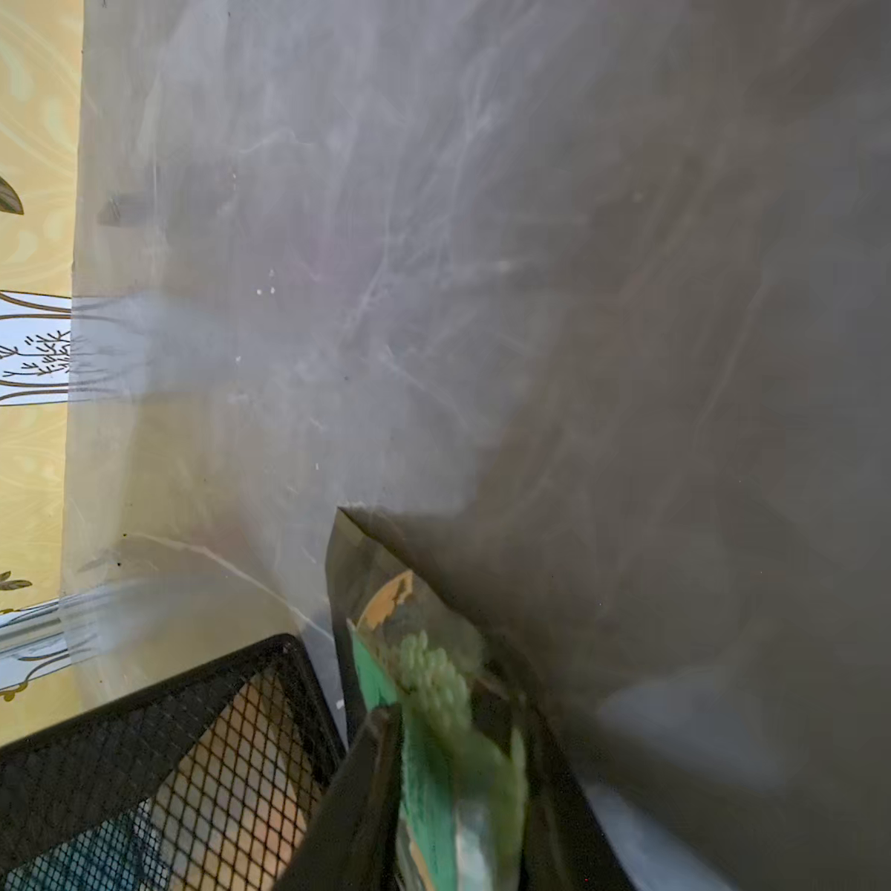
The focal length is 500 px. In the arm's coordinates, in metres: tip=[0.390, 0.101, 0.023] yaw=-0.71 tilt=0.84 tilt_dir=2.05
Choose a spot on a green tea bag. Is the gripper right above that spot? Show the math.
Green tea bag: pixel (434, 679)
Going straight down, the gripper lands at: (448, 734)
Error right in the image ≈ -0.001 m
Error up in the image ≈ 0.012 m
Image right, in the arm's axes = (cos(yaw), sin(yaw)) = (cos(-0.71), sin(-0.71)) = (0.758, -0.652)
Image up, in the arm's axes = (-sin(yaw), cos(yaw)) = (0.652, 0.758)
Move = error right × image right + error up × image up = -0.001 × (0.758, -0.652) + 0.012 × (0.652, 0.758) = (0.007, 0.010) m
Target = tip + move = (0.390, 0.101) + (0.007, 0.010) = (0.397, 0.111) m
Length of the move = √(0.007² + 0.010²) = 0.012 m
Lined up (within 0.02 m)? 0.012 < 0.02, so yes
